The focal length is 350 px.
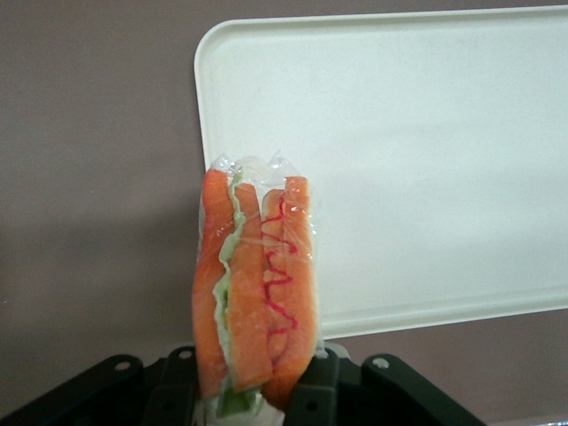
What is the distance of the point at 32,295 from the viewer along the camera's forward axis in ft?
0.94

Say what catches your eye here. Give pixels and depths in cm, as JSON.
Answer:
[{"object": "sandwich", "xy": [253, 307], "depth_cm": 10.7}]

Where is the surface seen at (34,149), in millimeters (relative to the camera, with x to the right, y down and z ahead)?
(-197, -53, 268)

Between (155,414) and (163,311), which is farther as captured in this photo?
(163,311)

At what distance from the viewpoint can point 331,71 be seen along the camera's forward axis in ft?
0.91

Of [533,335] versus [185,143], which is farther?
[533,335]

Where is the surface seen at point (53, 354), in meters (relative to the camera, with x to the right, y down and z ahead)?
(-0.202, 0.119, 0.297)

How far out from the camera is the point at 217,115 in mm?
275

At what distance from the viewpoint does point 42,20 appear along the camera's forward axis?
25.3 centimetres

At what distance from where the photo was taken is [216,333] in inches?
4.18

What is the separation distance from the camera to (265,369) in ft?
0.31

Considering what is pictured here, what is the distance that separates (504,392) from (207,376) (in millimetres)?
377

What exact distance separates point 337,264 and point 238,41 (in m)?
0.20

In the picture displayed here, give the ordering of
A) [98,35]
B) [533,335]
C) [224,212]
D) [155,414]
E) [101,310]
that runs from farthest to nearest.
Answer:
[533,335] > [101,310] > [98,35] > [224,212] > [155,414]

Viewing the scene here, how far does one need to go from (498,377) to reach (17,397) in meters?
0.45

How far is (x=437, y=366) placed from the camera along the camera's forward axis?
33.8cm

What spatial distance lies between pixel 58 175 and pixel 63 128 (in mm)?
37

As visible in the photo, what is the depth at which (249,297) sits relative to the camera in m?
0.11
